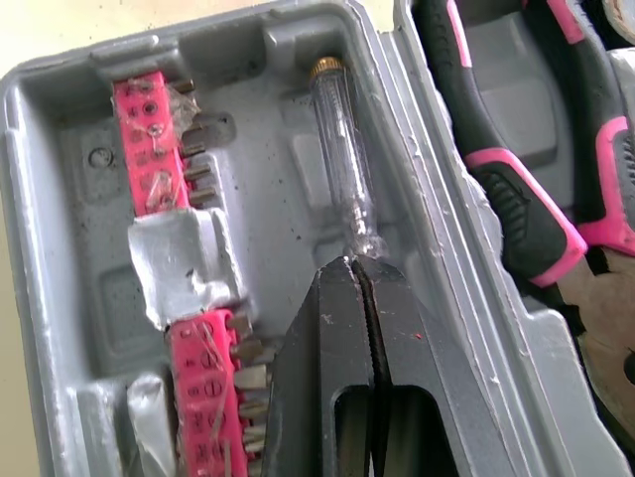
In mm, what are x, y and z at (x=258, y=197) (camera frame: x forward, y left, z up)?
(122, 20, 13)

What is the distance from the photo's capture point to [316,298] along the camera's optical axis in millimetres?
75

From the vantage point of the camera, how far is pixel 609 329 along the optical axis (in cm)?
10.4

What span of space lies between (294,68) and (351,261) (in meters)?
0.068

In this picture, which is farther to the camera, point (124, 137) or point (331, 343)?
point (124, 137)

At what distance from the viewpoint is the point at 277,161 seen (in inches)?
4.87

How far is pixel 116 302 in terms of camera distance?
11.6 centimetres

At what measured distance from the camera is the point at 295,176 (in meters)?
0.123

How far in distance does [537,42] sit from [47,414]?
0.182 metres

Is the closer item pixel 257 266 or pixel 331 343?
pixel 331 343

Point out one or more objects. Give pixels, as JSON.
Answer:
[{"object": "clear tester", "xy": [337, 148]}]

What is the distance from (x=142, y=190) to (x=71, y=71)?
4.2 centimetres

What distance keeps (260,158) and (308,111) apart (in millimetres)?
22

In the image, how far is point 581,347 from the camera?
0.103 metres

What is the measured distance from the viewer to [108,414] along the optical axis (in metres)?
0.097

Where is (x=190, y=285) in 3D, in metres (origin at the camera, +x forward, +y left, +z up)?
(0.105, 0.036, -0.012)

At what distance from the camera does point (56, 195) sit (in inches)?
4.45
